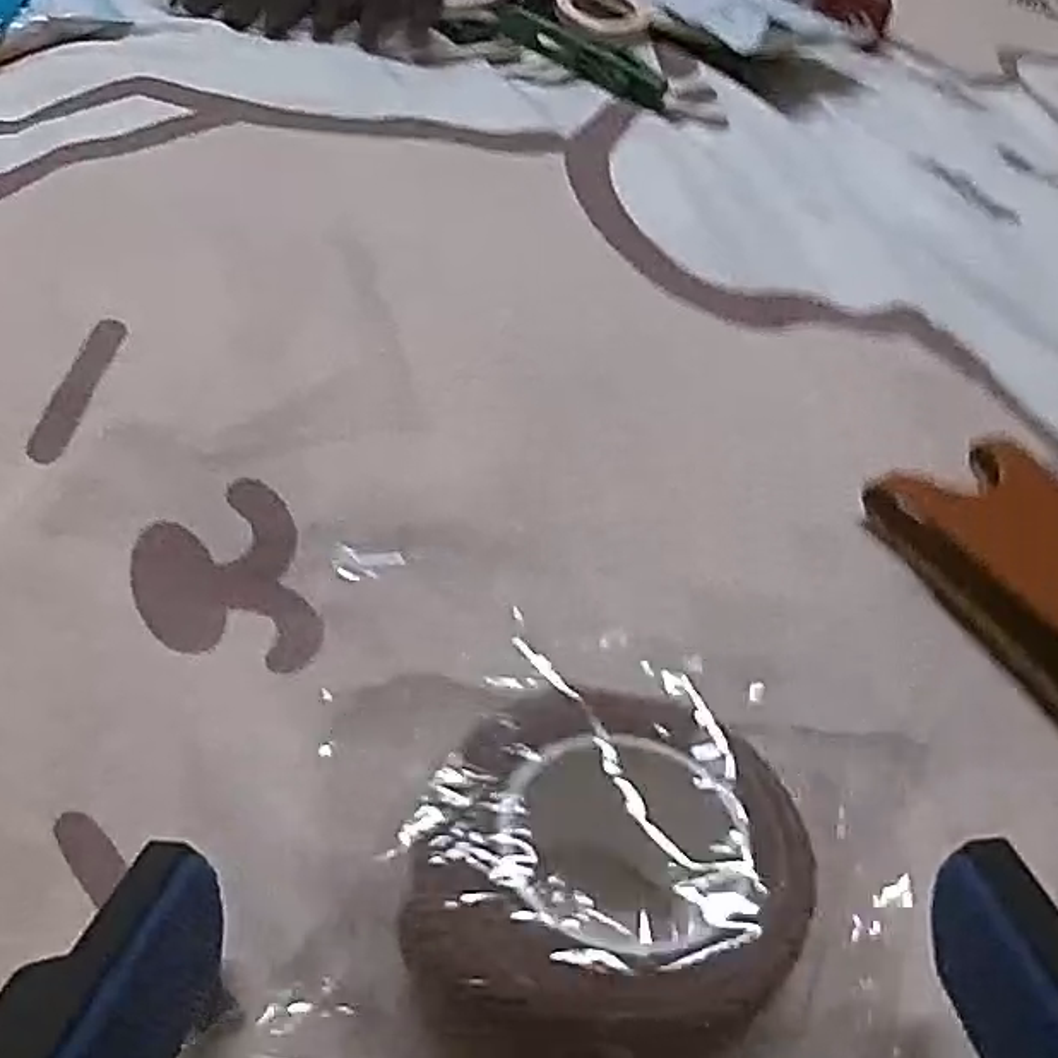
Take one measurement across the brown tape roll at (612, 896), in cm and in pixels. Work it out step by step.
Real size ~ 4.4 cm
Edge pixels: (410, 864), (810, 921)
Apparent size = sqrt((810 - 410)**2 + (921 - 864)**2) = 404 px
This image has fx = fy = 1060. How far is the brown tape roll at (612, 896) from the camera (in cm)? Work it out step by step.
Distance = focal length * real size / apparent size = 1060 * 4.4 / 404 = 11.5 cm
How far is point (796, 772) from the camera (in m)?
0.155
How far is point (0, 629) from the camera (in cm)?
14.3
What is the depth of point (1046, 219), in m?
0.304
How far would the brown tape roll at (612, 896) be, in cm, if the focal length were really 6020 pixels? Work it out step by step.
Distance = focal length * real size / apparent size = 6020 * 4.4 / 404 = 65.6 cm
